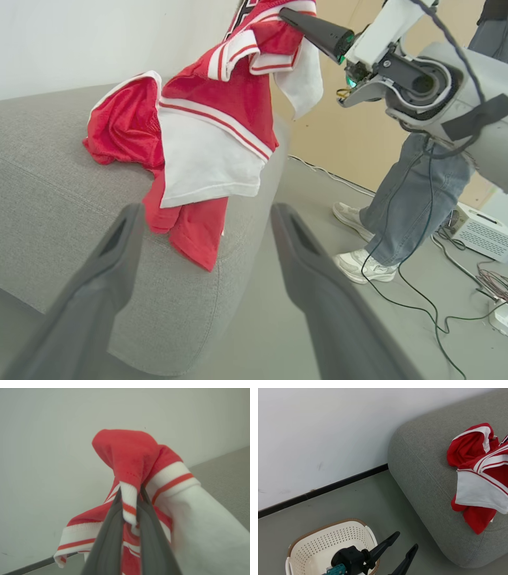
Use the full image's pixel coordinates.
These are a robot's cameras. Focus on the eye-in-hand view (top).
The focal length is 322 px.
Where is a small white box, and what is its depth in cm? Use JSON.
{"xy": [485, 235], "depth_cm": 146.7}
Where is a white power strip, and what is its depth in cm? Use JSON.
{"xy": [505, 320], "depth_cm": 100.3}
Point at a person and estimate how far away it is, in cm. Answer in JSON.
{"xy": [423, 183], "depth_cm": 93.9}
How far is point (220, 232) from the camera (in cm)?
41.6
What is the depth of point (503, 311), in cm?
101.6
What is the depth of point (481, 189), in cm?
155.5
